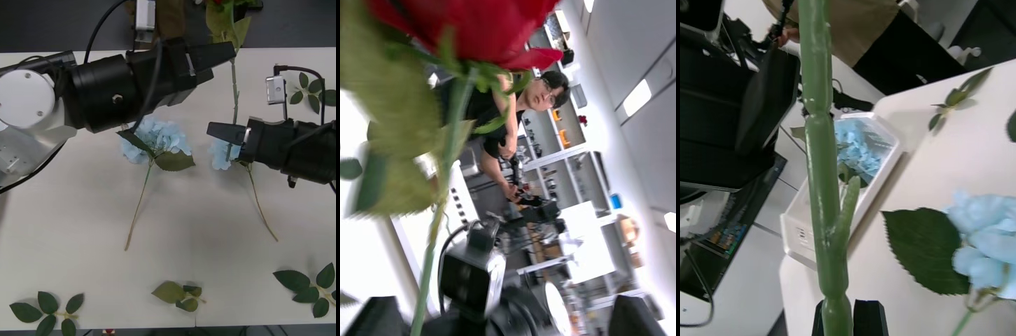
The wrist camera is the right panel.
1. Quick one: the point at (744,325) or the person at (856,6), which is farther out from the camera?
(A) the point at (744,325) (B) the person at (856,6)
(A) the point at (744,325)
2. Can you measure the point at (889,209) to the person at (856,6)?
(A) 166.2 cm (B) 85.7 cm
(B) 85.7 cm
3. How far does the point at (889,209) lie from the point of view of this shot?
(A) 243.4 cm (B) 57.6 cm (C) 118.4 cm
(B) 57.6 cm
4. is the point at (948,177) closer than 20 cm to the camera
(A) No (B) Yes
(A) No
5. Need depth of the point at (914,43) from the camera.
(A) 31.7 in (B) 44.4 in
(B) 44.4 in
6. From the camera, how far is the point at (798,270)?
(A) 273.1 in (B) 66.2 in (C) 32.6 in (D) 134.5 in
(C) 32.6 in
